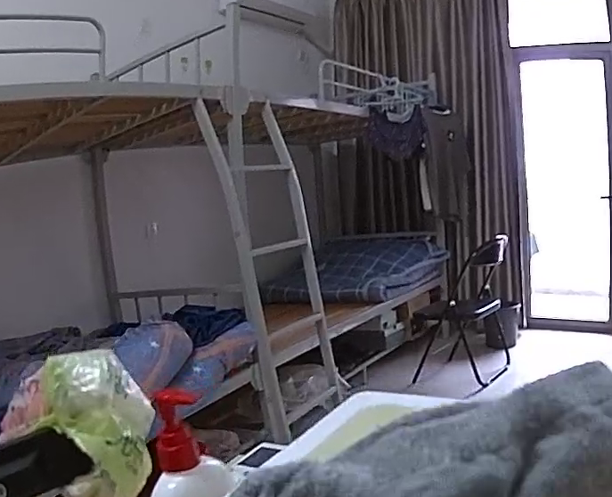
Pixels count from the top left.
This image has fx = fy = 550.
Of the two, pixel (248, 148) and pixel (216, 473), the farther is pixel (248, 148).
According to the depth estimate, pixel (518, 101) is 3.5m from the camera.
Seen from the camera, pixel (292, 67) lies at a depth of 3.9m.
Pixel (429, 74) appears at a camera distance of 3.7m.
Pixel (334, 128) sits 3.3m from the camera.
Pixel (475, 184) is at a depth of 3.6m.
